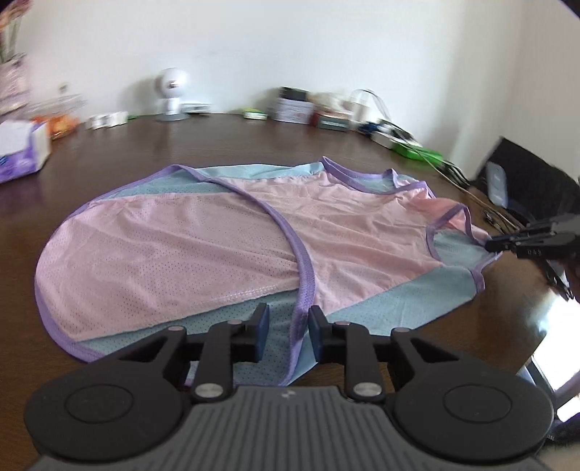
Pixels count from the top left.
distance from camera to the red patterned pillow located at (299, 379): Not visible.
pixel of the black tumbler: No black tumbler visible.
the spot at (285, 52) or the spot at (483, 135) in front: The spot at (285, 52).
